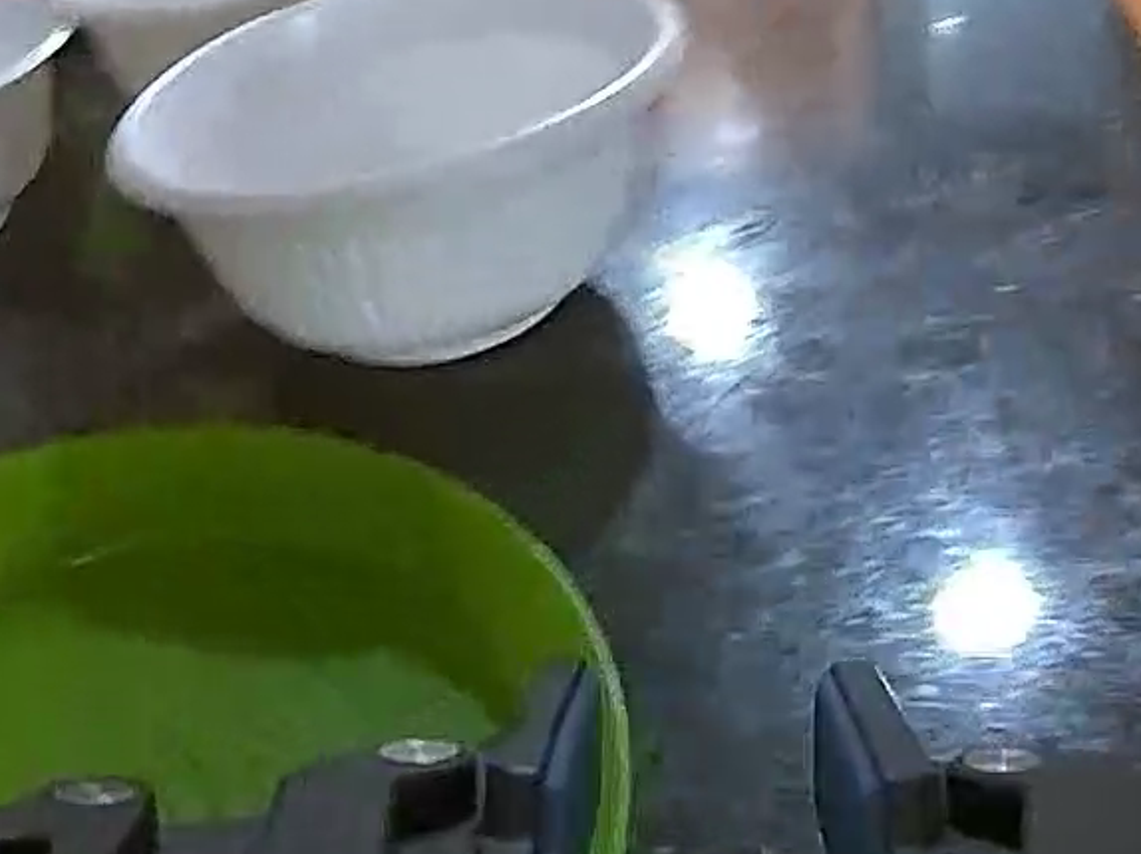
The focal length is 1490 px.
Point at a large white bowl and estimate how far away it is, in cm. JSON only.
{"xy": [317, 122], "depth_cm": 37.6}
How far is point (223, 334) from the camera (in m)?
0.363
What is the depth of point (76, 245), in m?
0.418
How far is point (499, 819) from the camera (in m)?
0.098
